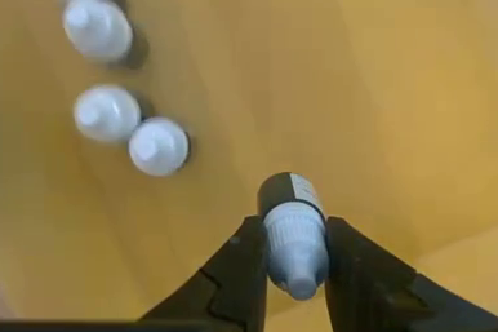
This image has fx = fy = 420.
(1) How wide do my fingers need to spread to hold the tiny white-capped bottle at (97, 25)? No need to be exact. Tell me briefly.
Solution: Just about 22 mm.
(2) Depth to the tiny white-capped bottle at (97, 25), please. No need to be exact. Answer in a sentence.
Solution: The depth is 117 mm.
